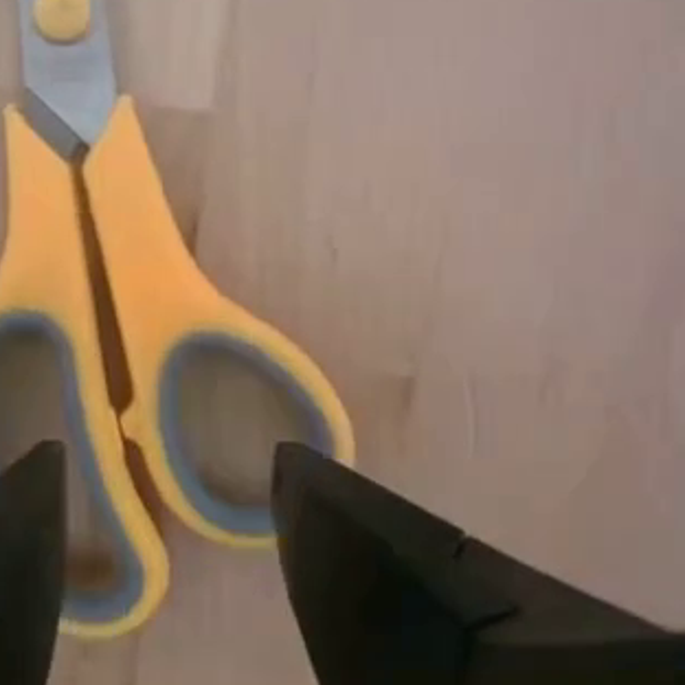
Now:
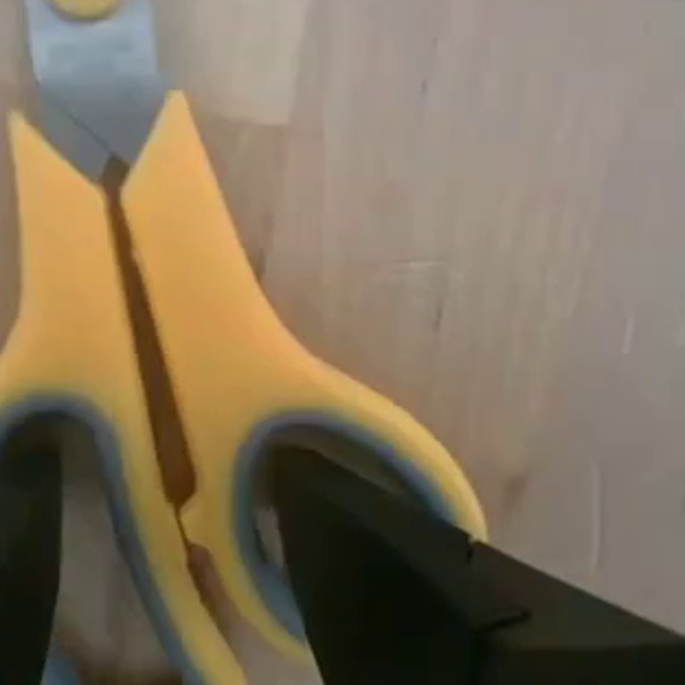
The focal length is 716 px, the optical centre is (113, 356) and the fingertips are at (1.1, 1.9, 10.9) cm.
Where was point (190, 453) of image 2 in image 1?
[129, 369]
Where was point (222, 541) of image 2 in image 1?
[153, 443]
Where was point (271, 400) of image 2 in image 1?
[188, 328]
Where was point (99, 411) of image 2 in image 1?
[60, 330]
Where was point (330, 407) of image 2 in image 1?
[232, 334]
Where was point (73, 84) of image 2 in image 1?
[52, 89]
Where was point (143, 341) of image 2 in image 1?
[96, 280]
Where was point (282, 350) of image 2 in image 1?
[195, 286]
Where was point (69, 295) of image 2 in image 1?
[41, 238]
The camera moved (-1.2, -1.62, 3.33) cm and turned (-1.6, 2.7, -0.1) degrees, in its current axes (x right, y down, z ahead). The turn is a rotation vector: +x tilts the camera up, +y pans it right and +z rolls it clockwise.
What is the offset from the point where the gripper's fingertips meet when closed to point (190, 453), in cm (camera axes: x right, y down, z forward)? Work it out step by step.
In image 1: (129, 369)
Lens distortion: small
Without the rotation = (129, 369) rotated by (1.6, -2.7, 0.1) degrees = (95, 349)
Disparity in y = 349 - 453 = -104 px
Pixels from centre = 349 - 356 = -7 px
Depth = (focal length × move down - pixels from centre × move ahead) / disparity = (716 × (-1.62) - (-7) × 3.33) / (-104) = (-1159.92 - (-23.31)) / (-104) = -1136.61 / (-104) = 10.9 cm
Right of the camera = (x - centre x) × depth / focal length = (190 - 113) × 10.9 / 716 = 1.2 cm
Down from the camera = (y - centre y) × depth / focal length = (453 - 356) × 10.9 / 716 = 1.5 cm
Offset = (right, down, depth) - fingertips = (1.2, 1.5, 10.9) - (1.1, 1.9, 10.9) = (0.1, -0.4, 0.0) cm
If I closed now, would that point be between the fingertips? yes
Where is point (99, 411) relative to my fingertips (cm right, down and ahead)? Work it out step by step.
In image 1: (60, 330)
Lens distortion: small
Without the rotation = (60, 330) rotated by (1.6, -2.7, 0.1) degrees = (26, 310)
Disparity in y = 310 - 411 = -101 px
Pixels from centre = 310 - 356 = -46 px
Depth = (focal length × move down - pixels from centre × move ahead) / disparity = (716 × (-1.62) - (-46) × 3.33) / (-101) = (-1159.92 - (-153.18)) / (-101) = -1006.74 / (-101) = 10.0 cm
Right of the camera = (x - centre x) × depth / focal length = (99 - 113) × 10.0 / 716 = -0.2 cm
Down from the camera = (y - centre y) × depth / focal length = (411 - 356) × 10.0 / 716 = 0.8 cm
Offset = (right, down, depth) - fingertips = (-0.2, 0.8, 10.0) - (1.1, 1.9, 10.9) = (-1.3, -1.1, -0.9) cm
If I closed now, would that point be between the fingertips? maybe
